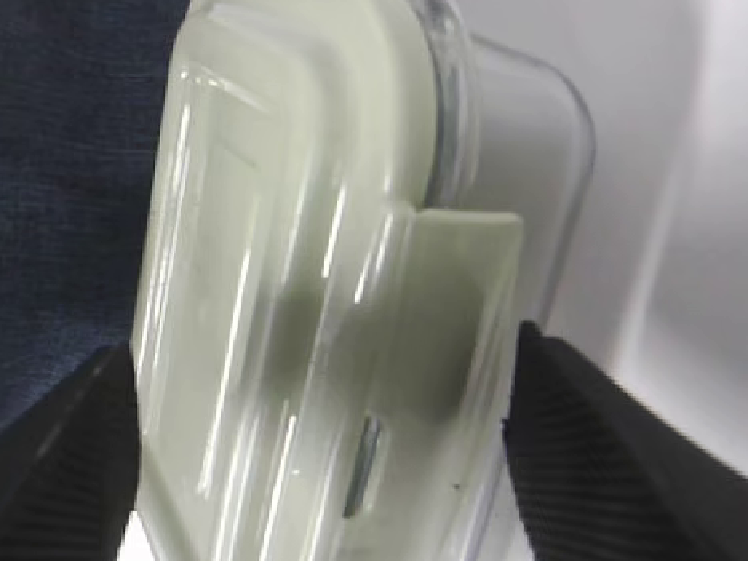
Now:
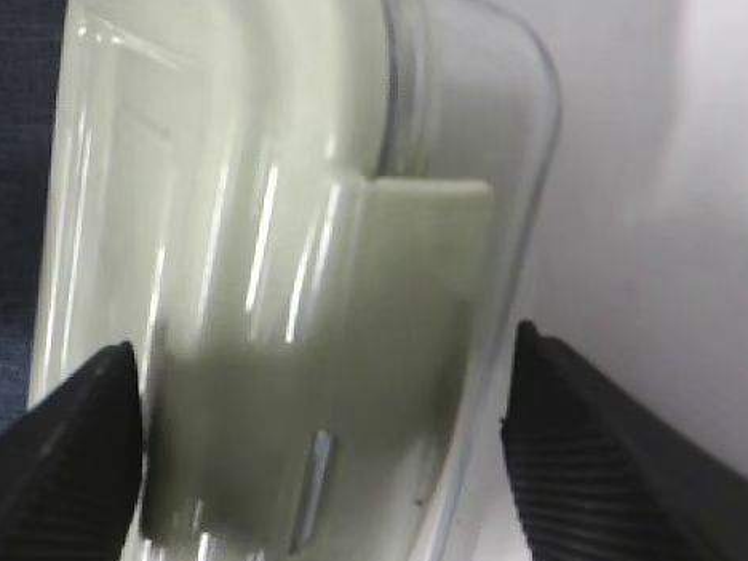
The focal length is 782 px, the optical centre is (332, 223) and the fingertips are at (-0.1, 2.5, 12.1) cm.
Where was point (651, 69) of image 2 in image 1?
[664, 119]
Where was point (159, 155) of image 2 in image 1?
[246, 183]
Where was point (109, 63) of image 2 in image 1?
[206, 102]
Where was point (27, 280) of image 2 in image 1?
[126, 285]
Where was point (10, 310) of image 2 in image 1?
[109, 311]
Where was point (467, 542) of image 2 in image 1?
[503, 537]
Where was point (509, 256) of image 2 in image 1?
[545, 277]
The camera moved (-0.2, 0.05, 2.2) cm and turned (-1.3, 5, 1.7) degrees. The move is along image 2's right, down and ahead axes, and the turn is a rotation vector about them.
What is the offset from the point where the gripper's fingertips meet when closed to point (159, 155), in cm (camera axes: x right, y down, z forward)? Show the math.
Same point in image 1: (246, 183)
Lens distortion: small
Without the rotation = (246, 183) rotated by (1.3, -5, -1.7) degrees = (174, 168)
Disparity in x = 174 − 159 = 15 px
Pixels from centre = 174 − 332 = -158 px
Depth = (focal length × move right − pixels from centre × move ahead) / disparity = (782 × (-0.2) − (-158) × 2.2) / 15 = (-156.4 − (-347.6)) / 15 = 191.2 / 15 = 12.7 cm
Right of the camera = (x − centre x) × depth / focal length = (159 − 332) × 12.7 / 782 = -2.8 cm
Down from the camera = (y − centre y) × depth / focal length = (155 − 223) × 12.7 / 782 = -1.1 cm
From the fingertips = (right, down, depth) − fingertips = (-2.8, -1.1, 12.7) − (-0.1, 2.5, 12.1) = (-2.7, -3.6, 0.6) cm
Would closing now pinch that exact spot? no
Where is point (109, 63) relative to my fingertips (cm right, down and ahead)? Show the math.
Same point in image 1: (206, 102)
Lens distortion: small
Without the rotation = (206, 102) rotated by (1.3, -5, -1.7) degrees = (130, 86)
Disparity in y = 86 − 63 = 23 px
Pixels from centre = 86 − 223 = -137 px
Depth = (focal length × move down − pixels from centre × move ahead) / disparity = (782 × 0.05 − (-137) × 2.2) / 23 = (39.1 − (-301.4)) / 23 = 340.5 / 23 = 14.8 cm
Right of the camera = (x − centre x) × depth / focal length = (109 − 332) × 14.8 / 782 = -4.2 cm
Down from the camera = (y − centre y) × depth / focal length = (63 − 223) × 14.8 / 782 = -3.0 cm
From the fingertips = (right, down, depth) − fingertips = (-4.2, -3.0, 14.8) − (-0.1, 2.5, 12.1) = (-4.1, -5.5, 2.7) cm
Would closing now pinch that exact spot? no
